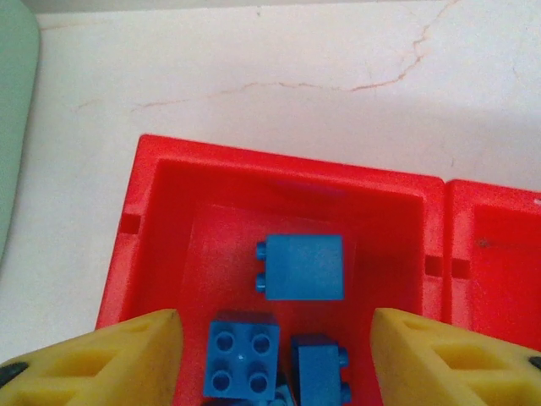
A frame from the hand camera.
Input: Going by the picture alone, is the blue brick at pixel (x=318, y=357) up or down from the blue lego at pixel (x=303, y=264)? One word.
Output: down
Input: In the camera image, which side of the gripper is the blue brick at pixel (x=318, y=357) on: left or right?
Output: right
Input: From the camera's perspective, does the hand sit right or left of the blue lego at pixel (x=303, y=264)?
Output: left
